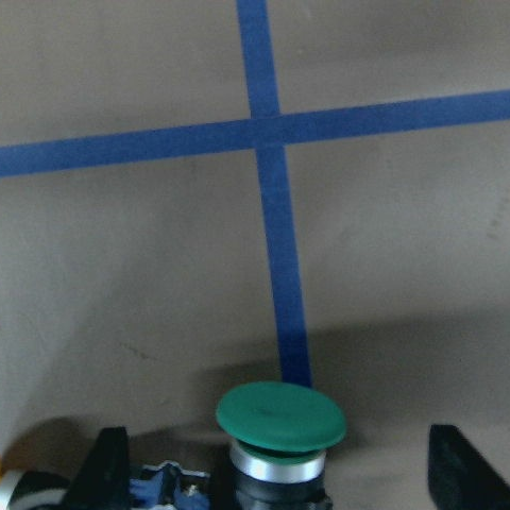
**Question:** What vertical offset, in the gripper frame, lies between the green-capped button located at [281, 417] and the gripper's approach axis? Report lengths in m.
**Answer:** up by 0.014 meters

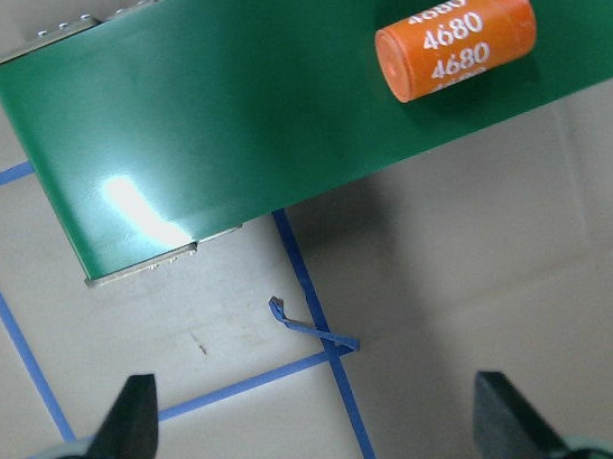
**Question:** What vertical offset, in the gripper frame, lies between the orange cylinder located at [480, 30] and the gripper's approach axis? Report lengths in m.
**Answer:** up by 0.134 meters

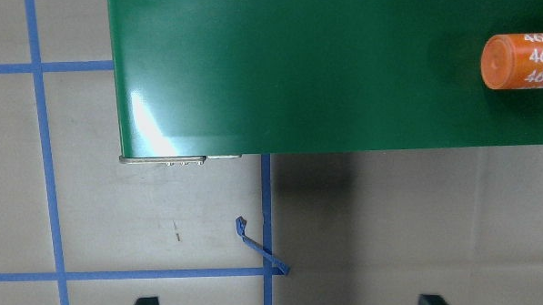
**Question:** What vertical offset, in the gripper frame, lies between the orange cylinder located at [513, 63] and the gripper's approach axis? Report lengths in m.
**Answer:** up by 0.107 meters

